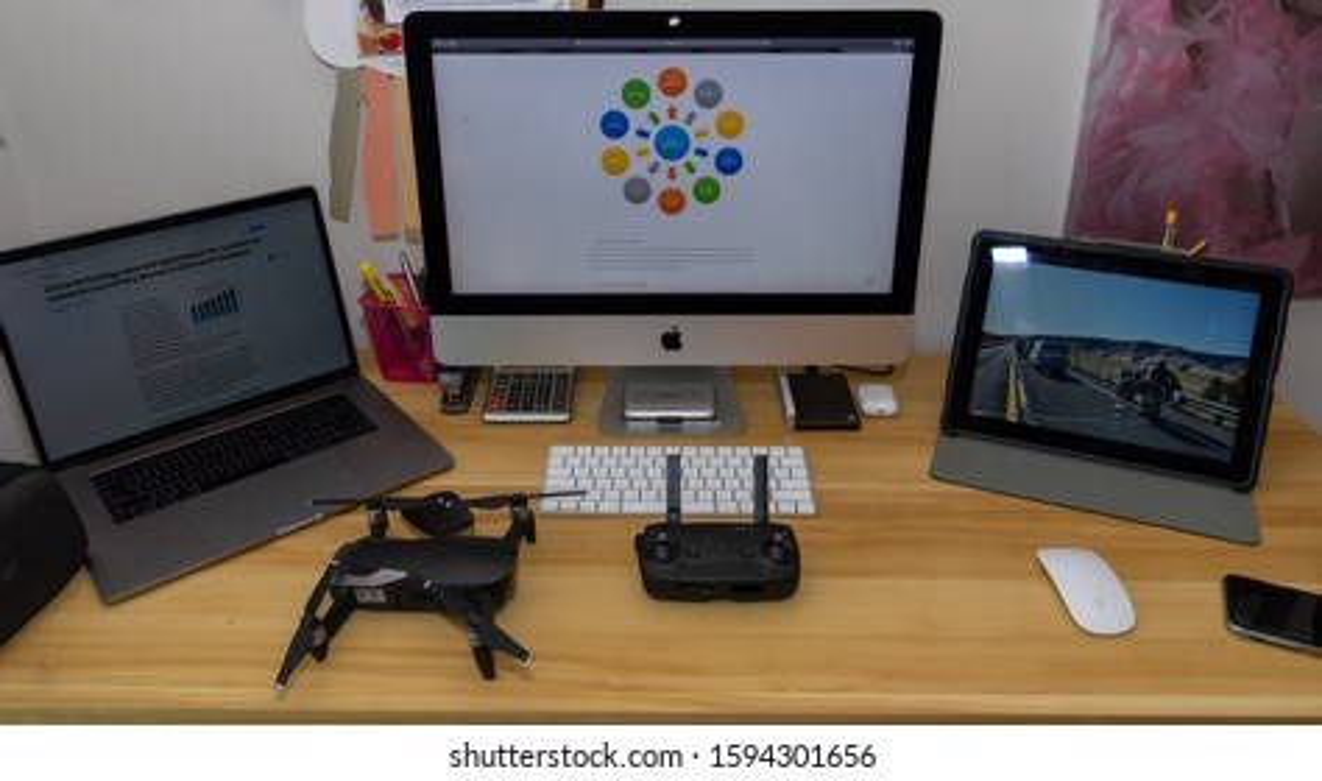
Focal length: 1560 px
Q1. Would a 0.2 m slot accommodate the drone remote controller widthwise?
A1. yes

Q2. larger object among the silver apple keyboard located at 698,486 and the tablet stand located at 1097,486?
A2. the tablet stand

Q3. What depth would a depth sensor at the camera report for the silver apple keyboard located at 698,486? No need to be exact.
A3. 1.6 m

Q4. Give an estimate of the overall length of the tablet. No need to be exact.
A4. 0.3 m

